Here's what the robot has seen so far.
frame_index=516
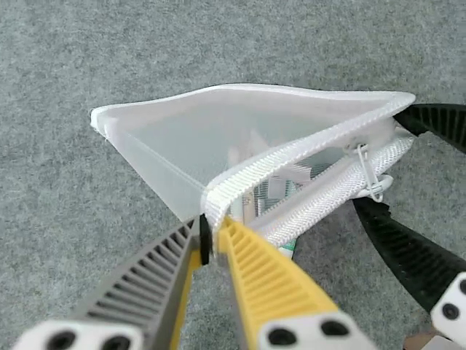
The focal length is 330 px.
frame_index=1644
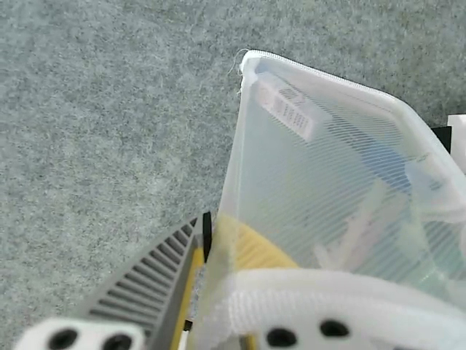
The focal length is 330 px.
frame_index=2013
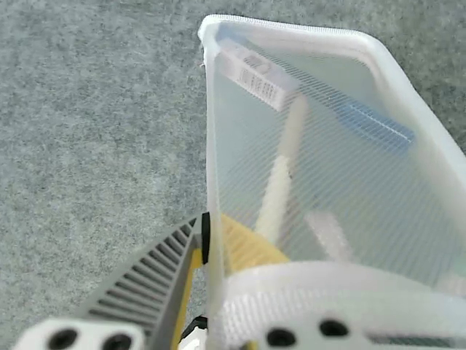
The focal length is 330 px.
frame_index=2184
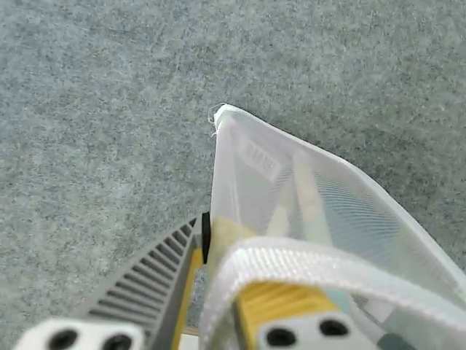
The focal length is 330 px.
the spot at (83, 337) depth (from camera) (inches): 2.6
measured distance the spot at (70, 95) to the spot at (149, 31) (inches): 3.1
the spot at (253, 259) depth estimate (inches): 3.7
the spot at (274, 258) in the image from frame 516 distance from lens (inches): 3.8
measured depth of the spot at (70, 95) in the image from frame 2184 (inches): 10.3
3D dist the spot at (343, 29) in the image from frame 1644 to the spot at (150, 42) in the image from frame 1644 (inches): 4.7
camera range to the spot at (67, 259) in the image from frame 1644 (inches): 7.6
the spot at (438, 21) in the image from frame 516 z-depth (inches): 14.2
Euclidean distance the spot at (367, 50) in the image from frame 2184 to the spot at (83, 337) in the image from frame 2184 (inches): 11.7
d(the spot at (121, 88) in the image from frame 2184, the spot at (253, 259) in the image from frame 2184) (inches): 8.4
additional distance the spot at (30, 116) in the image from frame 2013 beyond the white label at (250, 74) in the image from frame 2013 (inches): 1.5
